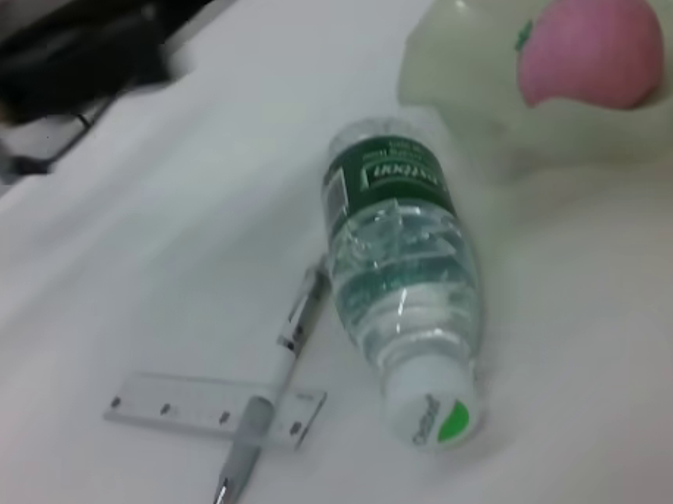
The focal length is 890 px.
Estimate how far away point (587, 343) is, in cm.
33.7
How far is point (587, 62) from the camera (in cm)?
38.8
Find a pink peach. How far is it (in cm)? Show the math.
Location: (589, 43)
Edge pixels: (520, 45), (663, 45)
Size in pixels = 663 - 520 = 143 px
Real size ≈ 6.2 cm
Depth = focal length · real size / size in pixels = 890 · 6.2 / 143 = 38.6 cm
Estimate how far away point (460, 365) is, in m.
0.318
